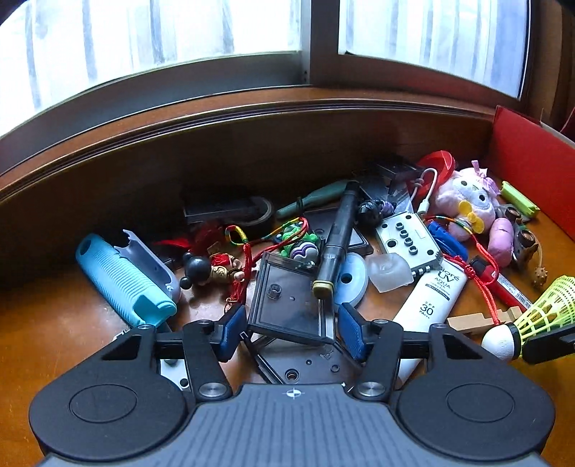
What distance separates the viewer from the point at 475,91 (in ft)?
1.377

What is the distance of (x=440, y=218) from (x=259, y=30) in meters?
0.412

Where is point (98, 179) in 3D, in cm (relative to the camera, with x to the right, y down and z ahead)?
(-17.4, -6.0, 18.7)

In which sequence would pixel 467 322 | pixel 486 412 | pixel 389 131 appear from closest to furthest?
pixel 486 412 < pixel 467 322 < pixel 389 131

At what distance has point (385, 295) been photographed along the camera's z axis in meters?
0.182

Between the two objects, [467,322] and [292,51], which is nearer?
[467,322]

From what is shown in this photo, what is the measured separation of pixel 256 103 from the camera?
223 mm

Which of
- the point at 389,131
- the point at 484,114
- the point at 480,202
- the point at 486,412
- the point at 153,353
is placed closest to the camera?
the point at 486,412

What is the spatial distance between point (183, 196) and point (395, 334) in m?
0.207

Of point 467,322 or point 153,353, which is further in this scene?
point 467,322

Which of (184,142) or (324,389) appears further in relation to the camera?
(184,142)

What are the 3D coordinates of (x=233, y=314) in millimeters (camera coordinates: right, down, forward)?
(-30, 33, 126)

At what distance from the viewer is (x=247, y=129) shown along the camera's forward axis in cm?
22.3

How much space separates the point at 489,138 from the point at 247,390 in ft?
1.695

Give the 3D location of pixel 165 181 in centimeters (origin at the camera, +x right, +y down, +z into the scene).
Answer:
(-11.7, -5.9, 21.9)

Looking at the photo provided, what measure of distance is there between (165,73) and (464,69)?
2.526 feet

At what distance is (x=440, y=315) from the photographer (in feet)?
0.504

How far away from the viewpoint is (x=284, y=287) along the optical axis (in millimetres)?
165

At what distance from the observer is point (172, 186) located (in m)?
0.224

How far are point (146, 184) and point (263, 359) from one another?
0.181m

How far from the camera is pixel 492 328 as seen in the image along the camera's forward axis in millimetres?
141

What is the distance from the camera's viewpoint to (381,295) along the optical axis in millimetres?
182

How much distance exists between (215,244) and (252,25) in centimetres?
39.3
